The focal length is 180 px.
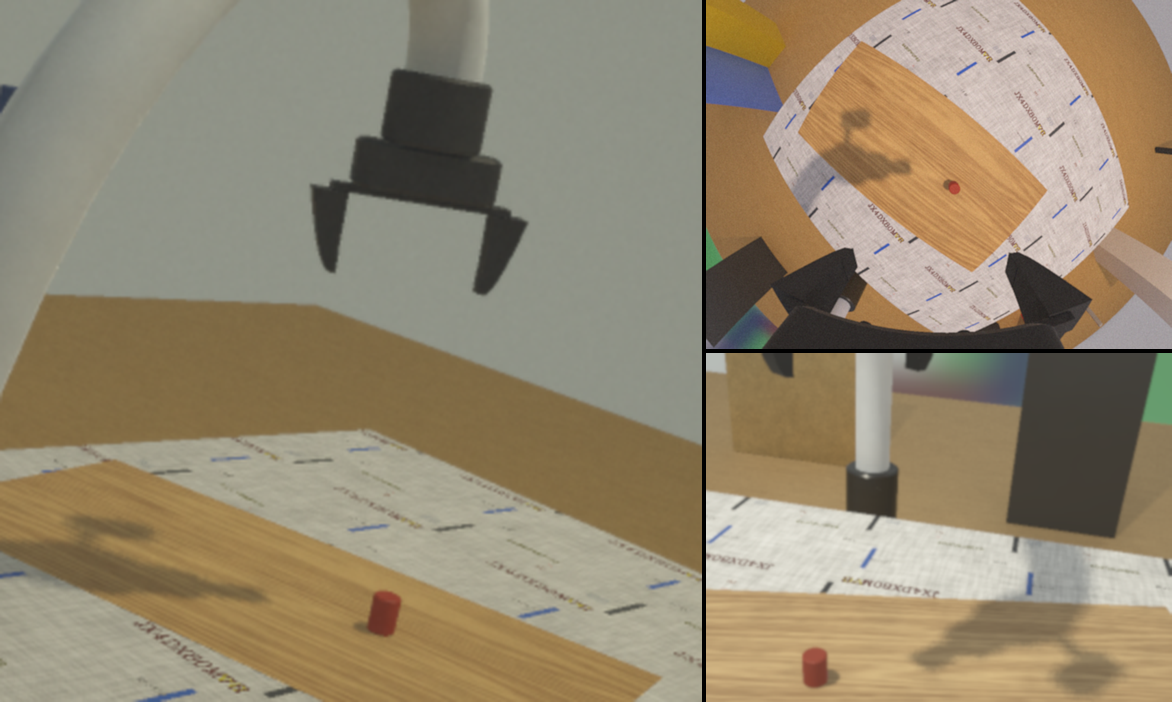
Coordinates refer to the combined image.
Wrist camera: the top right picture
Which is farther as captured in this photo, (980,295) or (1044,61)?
(980,295)

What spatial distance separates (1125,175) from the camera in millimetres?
1152

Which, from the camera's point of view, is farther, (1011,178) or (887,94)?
(1011,178)

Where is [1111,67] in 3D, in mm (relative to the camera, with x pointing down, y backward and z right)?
(-1055, -987, 1692)

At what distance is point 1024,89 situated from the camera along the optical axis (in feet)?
1.14

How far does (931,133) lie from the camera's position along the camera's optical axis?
0.36m

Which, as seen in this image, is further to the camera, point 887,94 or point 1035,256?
point 1035,256

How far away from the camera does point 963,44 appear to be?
1.086 feet

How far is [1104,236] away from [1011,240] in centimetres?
37.5

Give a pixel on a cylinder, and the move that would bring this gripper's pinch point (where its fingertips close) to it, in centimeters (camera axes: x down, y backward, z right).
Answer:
(954,188), offset (-3.5, -23.8, 3.5)

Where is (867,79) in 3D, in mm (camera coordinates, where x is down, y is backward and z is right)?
(-209, -343, -158)

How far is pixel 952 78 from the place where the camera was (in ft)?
1.13

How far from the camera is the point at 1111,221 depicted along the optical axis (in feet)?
1.31

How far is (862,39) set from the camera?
12.82 inches

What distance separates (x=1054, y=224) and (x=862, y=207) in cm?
47.9

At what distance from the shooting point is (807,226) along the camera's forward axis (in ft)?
3.99

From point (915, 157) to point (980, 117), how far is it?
15.7 centimetres

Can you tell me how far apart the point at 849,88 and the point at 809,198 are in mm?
291
